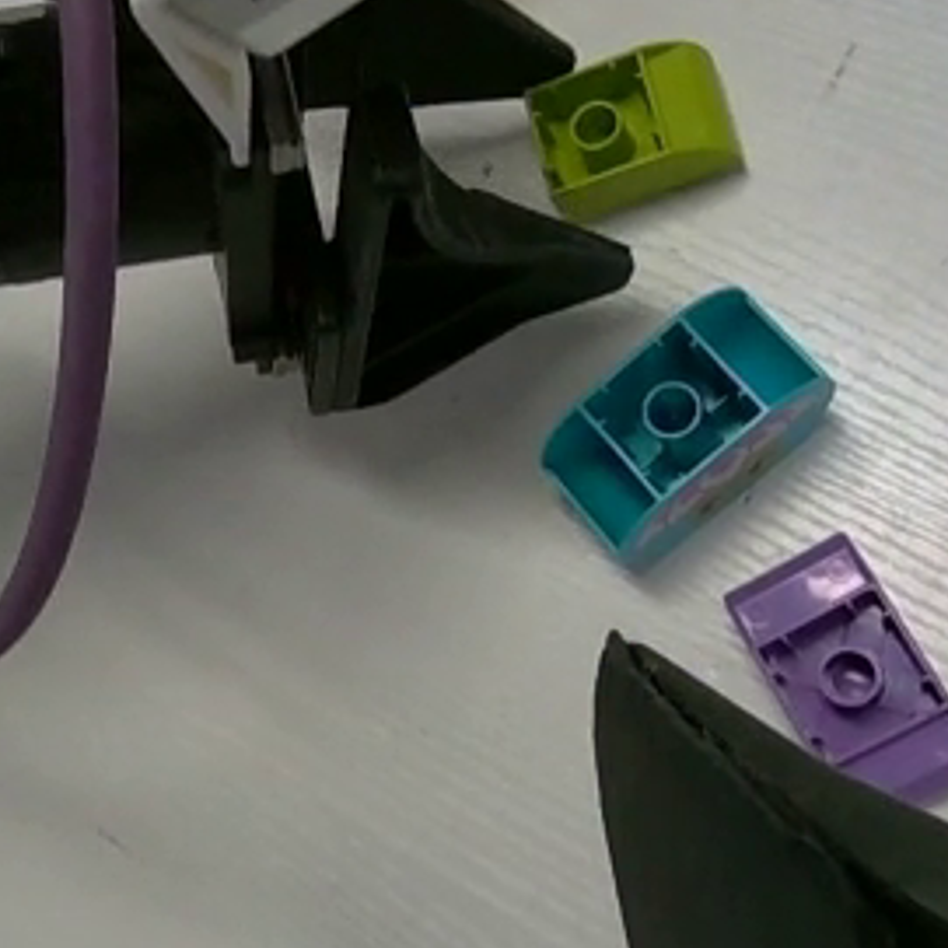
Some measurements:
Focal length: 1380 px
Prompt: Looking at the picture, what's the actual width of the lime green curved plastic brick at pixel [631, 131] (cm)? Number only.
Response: 4.9

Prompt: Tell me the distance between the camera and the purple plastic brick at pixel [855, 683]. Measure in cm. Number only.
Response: 30.5

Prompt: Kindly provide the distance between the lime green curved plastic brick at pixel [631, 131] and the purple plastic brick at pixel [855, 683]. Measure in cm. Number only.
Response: 15.1

